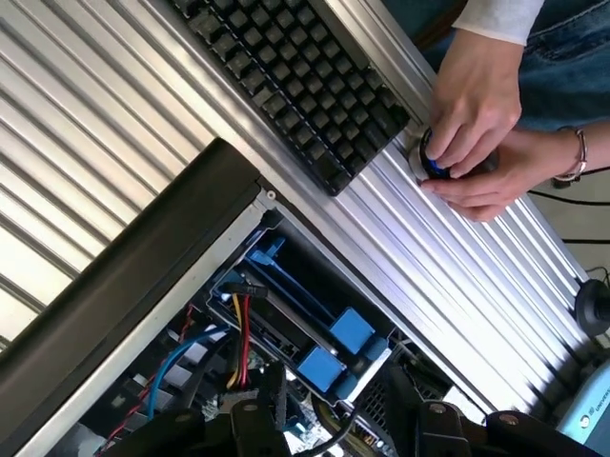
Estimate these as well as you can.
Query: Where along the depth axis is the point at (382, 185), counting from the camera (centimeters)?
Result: 42.6 cm
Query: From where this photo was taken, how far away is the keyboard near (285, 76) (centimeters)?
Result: 34.7 cm
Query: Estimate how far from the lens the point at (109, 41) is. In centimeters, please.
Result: 33.0 cm
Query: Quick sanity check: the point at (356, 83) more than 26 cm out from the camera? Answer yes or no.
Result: yes
